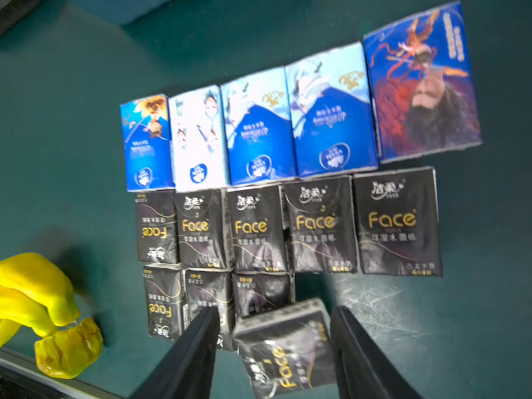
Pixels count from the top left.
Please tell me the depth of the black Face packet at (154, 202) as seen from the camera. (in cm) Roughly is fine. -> 20
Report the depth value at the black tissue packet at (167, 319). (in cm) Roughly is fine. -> 20
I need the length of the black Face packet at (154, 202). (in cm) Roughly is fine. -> 6
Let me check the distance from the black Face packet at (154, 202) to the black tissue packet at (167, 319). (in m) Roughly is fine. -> 0.10
